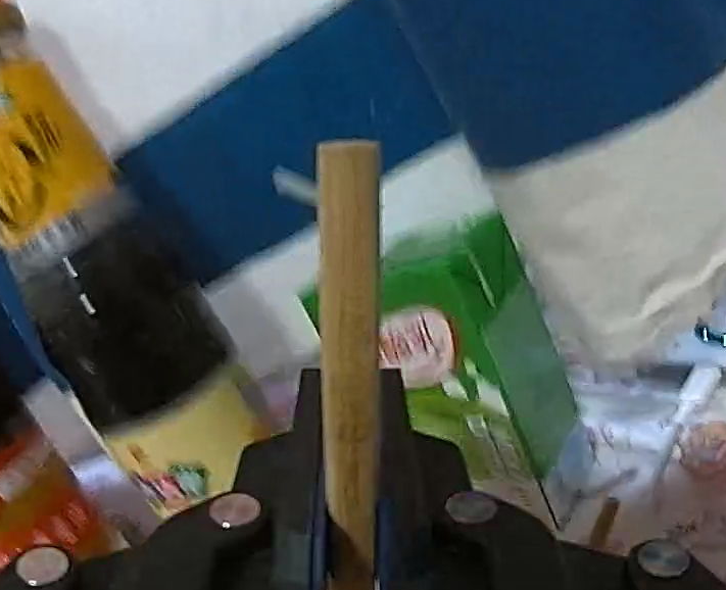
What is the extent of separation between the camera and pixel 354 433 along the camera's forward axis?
0.083 meters

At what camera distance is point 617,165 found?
0.405ft

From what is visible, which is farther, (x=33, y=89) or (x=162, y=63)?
(x=162, y=63)

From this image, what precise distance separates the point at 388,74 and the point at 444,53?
8.1 centimetres

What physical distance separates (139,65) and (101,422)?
122 millimetres

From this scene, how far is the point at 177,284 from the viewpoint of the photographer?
0.193 meters

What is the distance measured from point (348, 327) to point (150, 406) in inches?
5.03

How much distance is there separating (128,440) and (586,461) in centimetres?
16.0

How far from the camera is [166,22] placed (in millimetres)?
195

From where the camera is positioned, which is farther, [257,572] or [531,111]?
[531,111]

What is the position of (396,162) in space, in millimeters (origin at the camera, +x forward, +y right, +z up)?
(221, 12, 47)

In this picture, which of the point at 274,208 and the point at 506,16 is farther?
the point at 274,208

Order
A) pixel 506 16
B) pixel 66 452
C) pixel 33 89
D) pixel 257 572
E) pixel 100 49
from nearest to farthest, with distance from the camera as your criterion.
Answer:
1. pixel 257 572
2. pixel 506 16
3. pixel 33 89
4. pixel 100 49
5. pixel 66 452

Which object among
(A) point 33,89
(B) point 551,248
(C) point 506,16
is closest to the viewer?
(C) point 506,16

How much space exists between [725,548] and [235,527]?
21.0 cm

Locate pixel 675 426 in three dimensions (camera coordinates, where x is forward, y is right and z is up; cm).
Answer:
(20.2, 11.2, -4.9)

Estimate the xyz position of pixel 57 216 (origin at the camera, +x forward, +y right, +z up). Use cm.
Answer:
(17.0, -9.1, 2.2)

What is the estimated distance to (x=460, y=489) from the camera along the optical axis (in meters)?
0.090

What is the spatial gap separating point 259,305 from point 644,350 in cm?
14.9

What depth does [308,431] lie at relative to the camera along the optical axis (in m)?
0.104

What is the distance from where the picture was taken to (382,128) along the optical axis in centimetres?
21.6

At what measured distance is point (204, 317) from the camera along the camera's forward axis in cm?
19.9

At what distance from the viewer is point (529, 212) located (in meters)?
0.137
